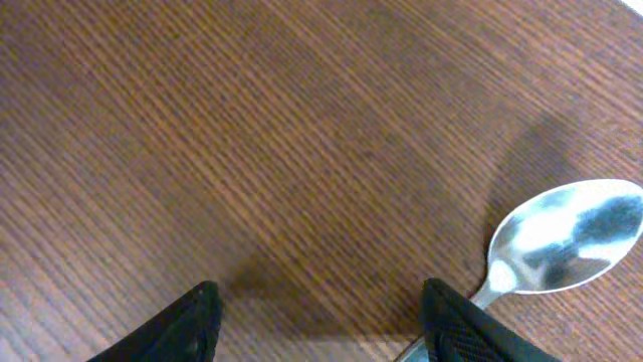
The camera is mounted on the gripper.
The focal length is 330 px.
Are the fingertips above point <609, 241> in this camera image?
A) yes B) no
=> B
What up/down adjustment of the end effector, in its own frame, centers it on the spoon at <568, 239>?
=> 0.6 inches up
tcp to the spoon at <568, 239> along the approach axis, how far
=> 0.3 inches
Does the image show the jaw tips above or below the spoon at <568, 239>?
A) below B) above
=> A
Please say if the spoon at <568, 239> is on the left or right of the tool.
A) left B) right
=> B
